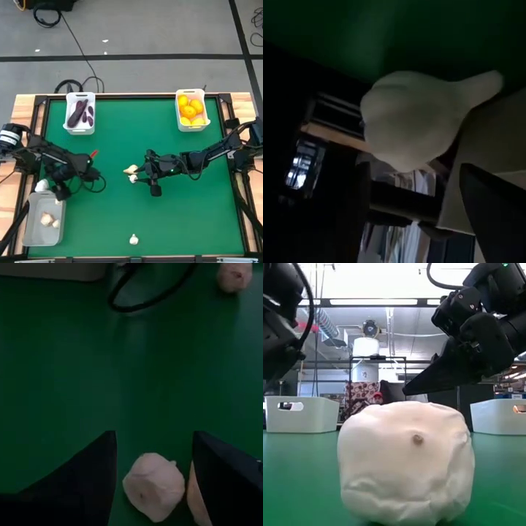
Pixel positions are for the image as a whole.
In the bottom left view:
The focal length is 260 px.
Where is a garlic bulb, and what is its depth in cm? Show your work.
Location: (153, 486)
Endpoints: (136, 508), (173, 460)
Apparent size = √((173 - 136)² + (508 - 460)²) = 61 px
True size ≈ 3.4 cm
Depth = focal length × true size / apparent size = 260 × 3.4 / 61 = 14.5 cm
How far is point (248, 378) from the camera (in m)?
0.237
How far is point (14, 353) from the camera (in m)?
0.252
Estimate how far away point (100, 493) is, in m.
0.076
